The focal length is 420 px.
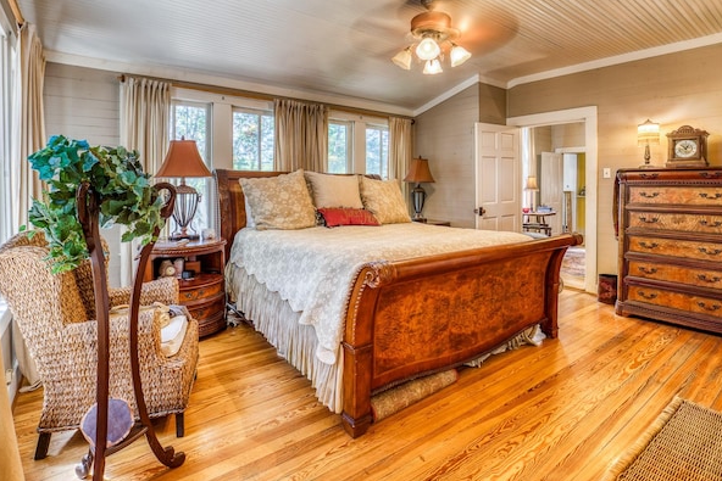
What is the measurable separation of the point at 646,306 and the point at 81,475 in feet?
13.5

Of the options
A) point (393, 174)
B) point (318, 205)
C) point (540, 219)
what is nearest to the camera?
point (318, 205)

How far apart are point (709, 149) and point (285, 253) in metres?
3.75

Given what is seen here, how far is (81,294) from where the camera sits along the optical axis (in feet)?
6.52

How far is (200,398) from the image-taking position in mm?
2292

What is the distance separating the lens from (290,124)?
14.6ft

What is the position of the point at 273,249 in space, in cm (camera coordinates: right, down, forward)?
(-59, 6, 284)

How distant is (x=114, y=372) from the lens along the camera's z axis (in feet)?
5.79

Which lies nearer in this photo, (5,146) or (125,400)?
(125,400)

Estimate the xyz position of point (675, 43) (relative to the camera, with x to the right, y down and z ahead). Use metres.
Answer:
(2.84, -1.79, 3.73)

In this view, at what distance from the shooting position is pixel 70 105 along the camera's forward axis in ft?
11.3

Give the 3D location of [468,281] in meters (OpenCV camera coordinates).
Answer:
(0.64, 0.24, 2.44)

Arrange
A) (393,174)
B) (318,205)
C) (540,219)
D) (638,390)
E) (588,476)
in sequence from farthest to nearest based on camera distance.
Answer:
(540,219), (393,174), (318,205), (638,390), (588,476)

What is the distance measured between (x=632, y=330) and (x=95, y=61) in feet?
16.3

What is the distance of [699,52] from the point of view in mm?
3636

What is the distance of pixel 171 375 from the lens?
187 cm

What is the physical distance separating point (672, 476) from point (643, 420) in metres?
1.00

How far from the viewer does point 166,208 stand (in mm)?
1619

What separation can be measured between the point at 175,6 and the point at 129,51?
2.70 feet

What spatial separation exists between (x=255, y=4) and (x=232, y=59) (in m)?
0.88

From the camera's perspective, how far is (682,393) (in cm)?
229

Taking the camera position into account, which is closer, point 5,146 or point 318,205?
point 5,146

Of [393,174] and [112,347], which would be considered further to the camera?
[393,174]
